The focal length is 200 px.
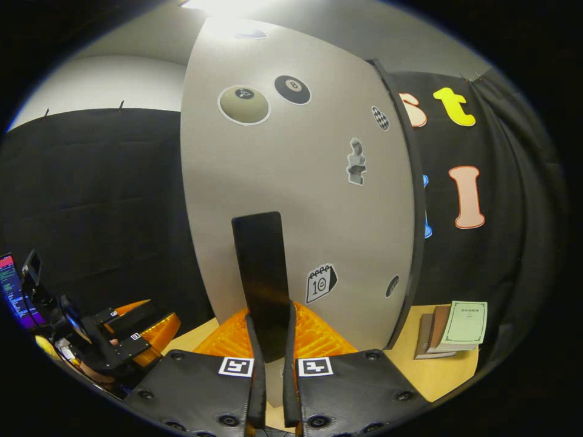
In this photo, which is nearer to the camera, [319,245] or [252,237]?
[252,237]

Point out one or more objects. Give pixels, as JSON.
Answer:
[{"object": "lit screen", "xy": [10, 285]}]

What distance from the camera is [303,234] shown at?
0.156 metres

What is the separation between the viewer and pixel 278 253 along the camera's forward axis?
0.377 ft

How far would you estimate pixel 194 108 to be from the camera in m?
0.100

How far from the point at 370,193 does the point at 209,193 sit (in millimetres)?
173

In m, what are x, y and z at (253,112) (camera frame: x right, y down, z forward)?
(-0.028, -0.096, 0.130)

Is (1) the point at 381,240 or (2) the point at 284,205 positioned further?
(1) the point at 381,240

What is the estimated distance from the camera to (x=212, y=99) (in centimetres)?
10.9

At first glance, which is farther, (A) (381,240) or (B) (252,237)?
(A) (381,240)

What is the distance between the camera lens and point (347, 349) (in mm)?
72

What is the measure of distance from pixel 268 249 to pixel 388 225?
0.199m

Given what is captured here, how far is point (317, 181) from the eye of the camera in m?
0.162

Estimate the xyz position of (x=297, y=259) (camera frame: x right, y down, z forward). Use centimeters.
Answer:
(0.5, 3.8, 15.4)

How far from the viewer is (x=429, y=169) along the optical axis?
0.628 metres

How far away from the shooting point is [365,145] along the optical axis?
20.3 centimetres

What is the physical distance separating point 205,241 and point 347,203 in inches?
5.34

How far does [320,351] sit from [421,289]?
86.2cm
